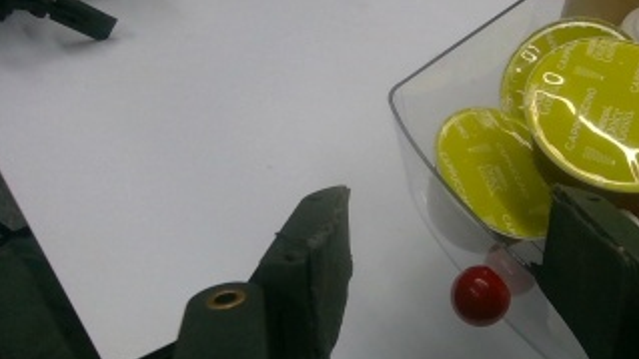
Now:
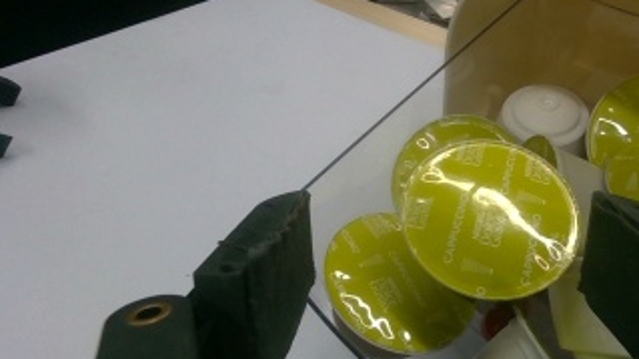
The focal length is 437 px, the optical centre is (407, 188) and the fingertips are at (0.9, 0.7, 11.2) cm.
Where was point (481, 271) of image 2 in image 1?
[603, 161]
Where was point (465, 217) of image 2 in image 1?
[591, 109]
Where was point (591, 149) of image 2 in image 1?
out of view
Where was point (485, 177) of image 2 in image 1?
[615, 74]
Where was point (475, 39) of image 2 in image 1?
out of view
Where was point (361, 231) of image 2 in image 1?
[470, 120]
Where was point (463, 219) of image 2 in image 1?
[589, 110]
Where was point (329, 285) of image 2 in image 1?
[439, 163]
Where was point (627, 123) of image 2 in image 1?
out of view
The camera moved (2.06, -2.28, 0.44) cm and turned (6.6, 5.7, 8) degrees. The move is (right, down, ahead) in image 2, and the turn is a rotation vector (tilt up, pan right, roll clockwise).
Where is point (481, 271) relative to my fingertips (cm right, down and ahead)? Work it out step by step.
In image 1: (603, 161)
Lens distortion: small
Corrected for the turn = (603, 161) rotated by (-6.6, -5.7, -8) degrees = (550, 188)
Disparity in y = 188 - 271 = -83 px
Pixels from centre = 188 - 188 = 0 px
Depth = (focal length * move down - pixels from centre * move ahead) / disparity = (437 * (-2.28) - 0 * 0.44) / (-83) = (-996.36 - 0) / (-83) = -996.36 / (-83) = 12.0 cm
Right of the camera = (x - centre x) * depth / focal length = (481 - 407) * 12.0 / 437 = 2.0 cm
Down from the camera = (y - centre y) * depth / focal length = (271 - 188) * 12.0 / 437 = 2.3 cm
Offset = (right, down, depth) - fingertips = (2.0, 2.3, 12.0) - (0.9, 0.7, 11.2) = (1.1, 1.6, 0.8) cm
Between the fingers? maybe
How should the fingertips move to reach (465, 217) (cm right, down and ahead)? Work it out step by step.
In image 1: (591, 109)
Lens distortion: small
Corrected for the turn = (591, 109) rotated by (-6.6, -5.7, -8) degrees = (531, 141)
Disparity in y = 141 - 217 = -76 px
Pixels from centre = 141 - 188 = -47 px
Depth = (focal length * move down - pixels from centre * move ahead) / disparity = (437 * (-2.28) - (-47) * 0.44) / (-76) = (-996.36 - (-20.68)) / (-76) = -975.68 / (-76) = 12.8 cm
Right of the camera = (x - centre x) * depth / focal length = (465 - 407) * 12.8 / 437 = 1.7 cm
Down from the camera = (y - centre y) * depth / focal length = (217 - 188) * 12.8 / 437 = 0.8 cm
Offset = (right, down, depth) - fingertips = (1.7, 0.8, 12.8) - (0.9, 0.7, 11.2) = (0.8, 0.1, 1.6) cm
Between the fingers? maybe
